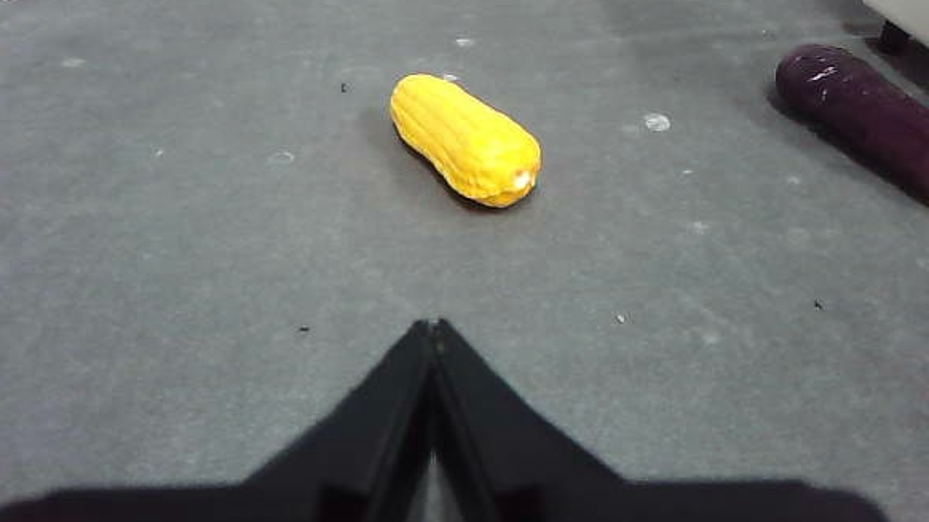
[request] how far ahead of the gripper tips is the eggplant at (824, 83) along its axis
[reply] 0.31 m
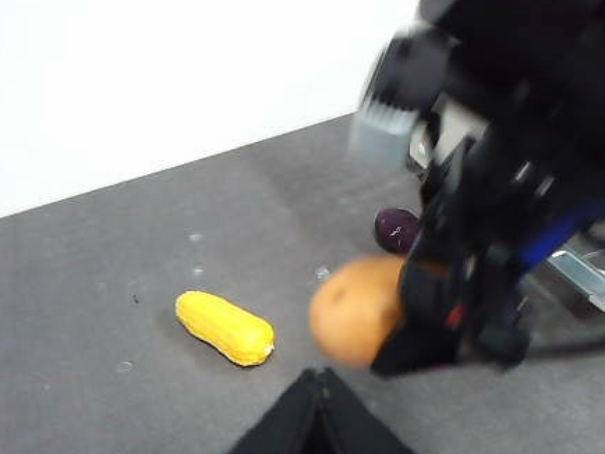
[request] how far ahead of the gripper tips is the orange-brown potato at (354, 308) along its axis
[reply] 0.20 m
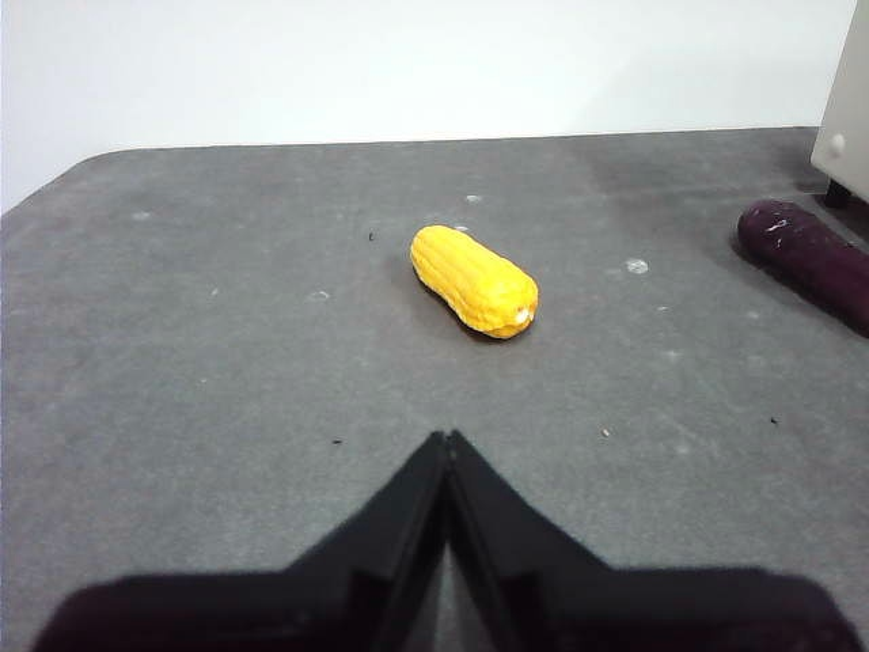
[request] how far ahead of the gripper tips is the eggplant at (777, 231) along its axis
[reply] 0.32 m
